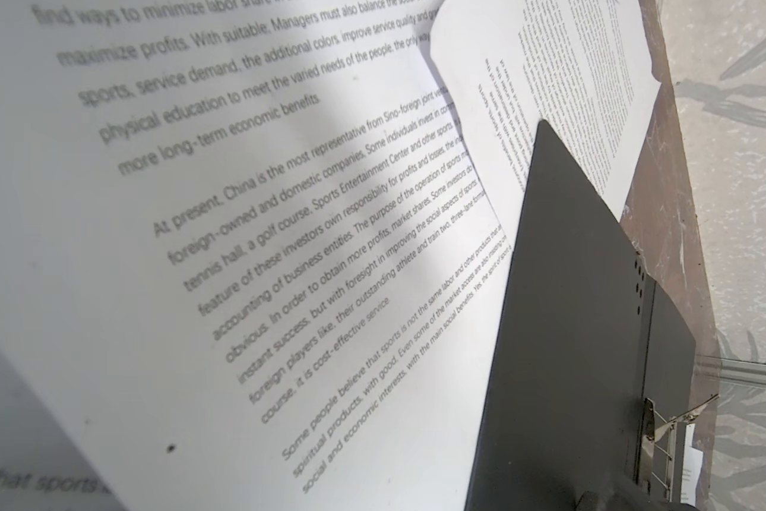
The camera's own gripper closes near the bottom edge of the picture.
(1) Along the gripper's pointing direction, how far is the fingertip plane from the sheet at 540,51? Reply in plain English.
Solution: About 7.3 inches, forward only.
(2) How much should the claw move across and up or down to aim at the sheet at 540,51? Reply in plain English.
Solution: About 3.1 inches to the right and 3.5 inches up.
